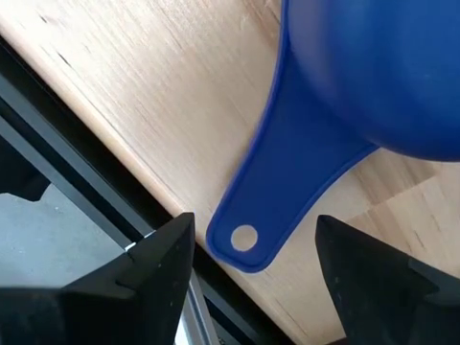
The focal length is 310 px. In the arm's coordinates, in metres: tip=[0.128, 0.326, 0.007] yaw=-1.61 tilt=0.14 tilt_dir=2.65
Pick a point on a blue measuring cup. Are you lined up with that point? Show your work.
Blue measuring cup: pixel (403, 76)
Spot straight below the gripper: (252, 211)
Offset right in the picture ≈ 0.027 m
Offset up in the picture ≈ 0.055 m
Picture right, in the arm's axes = (cos(yaw), sin(yaw)) = (cos(-1.61), sin(-1.61)) = (-0.039, -0.999)
Picture up, in the arm's axes = (-sin(yaw), cos(yaw)) = (0.999, -0.039)
Move = offset right × picture right + offset up × picture up = 0.027 × (-0.039, -0.999) + 0.055 × (0.999, -0.039) = (0.054, -0.029) m
Goal = tip + move = (0.128, 0.326) + (0.054, -0.029) = (0.182, 0.297) m
Length of the move = √(0.054² + (-0.029)²) = 0.061 m
Lined up (within 0.02 m)? 0.061 ≥ 0.02, so no
